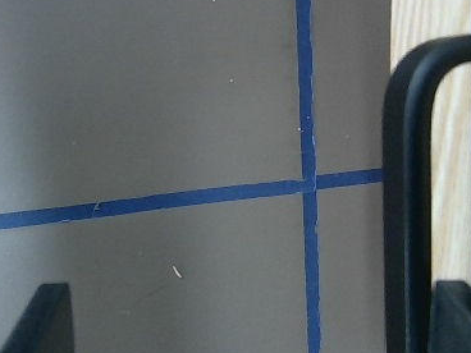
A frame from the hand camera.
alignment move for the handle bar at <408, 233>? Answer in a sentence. I'd say 1.4 in to the right and 0.9 in up.
